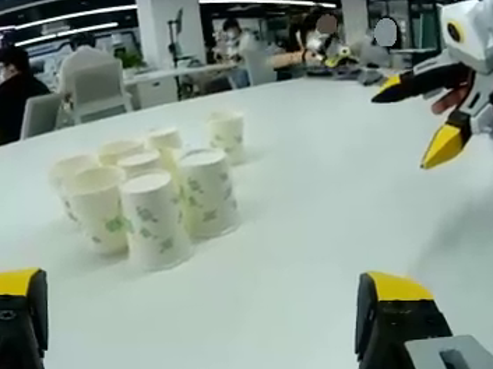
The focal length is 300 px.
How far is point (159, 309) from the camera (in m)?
0.220
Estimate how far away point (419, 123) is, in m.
0.572
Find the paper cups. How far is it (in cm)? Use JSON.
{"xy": [145, 197], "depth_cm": 26.0}
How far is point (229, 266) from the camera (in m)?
0.266
